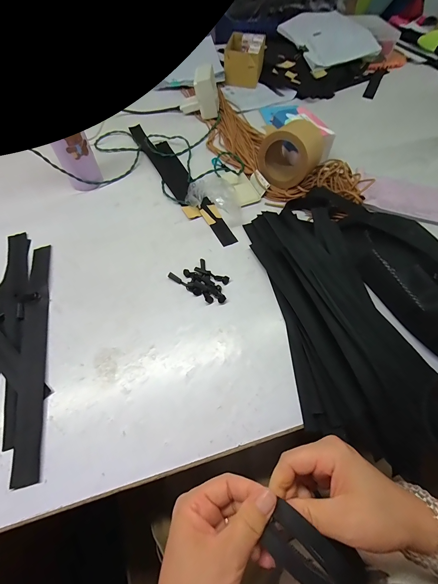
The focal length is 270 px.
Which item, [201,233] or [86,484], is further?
[201,233]

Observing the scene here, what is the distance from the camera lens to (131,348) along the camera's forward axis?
1.258 ft

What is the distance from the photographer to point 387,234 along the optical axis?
0.418 metres

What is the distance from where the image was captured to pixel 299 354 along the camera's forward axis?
377 millimetres

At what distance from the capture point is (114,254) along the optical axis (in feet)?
1.539

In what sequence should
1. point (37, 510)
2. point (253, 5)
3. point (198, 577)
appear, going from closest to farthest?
1. point (198, 577)
2. point (37, 510)
3. point (253, 5)

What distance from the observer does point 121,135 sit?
63.2 cm

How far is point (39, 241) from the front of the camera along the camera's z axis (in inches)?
18.75

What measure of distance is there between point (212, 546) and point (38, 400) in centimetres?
27.4

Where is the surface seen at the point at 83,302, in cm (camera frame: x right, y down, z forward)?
(-21.5, 1.7, 42.2)

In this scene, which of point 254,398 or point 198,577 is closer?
point 198,577

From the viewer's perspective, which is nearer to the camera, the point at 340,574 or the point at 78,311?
the point at 340,574

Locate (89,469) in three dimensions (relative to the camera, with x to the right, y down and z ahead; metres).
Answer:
(-0.150, 0.207, 0.309)

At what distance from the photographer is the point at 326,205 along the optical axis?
1.624ft

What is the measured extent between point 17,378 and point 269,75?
38.85 inches

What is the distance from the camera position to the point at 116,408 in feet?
1.125

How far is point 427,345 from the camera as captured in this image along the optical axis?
386mm

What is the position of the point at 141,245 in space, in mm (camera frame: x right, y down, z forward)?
(-141, -84, 482)

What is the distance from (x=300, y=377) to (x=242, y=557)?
213 millimetres

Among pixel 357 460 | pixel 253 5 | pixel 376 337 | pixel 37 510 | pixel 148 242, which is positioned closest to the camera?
pixel 357 460

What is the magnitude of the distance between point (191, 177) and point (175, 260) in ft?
0.724

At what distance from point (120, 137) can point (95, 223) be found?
27.4 cm

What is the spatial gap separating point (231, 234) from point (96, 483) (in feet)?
1.354
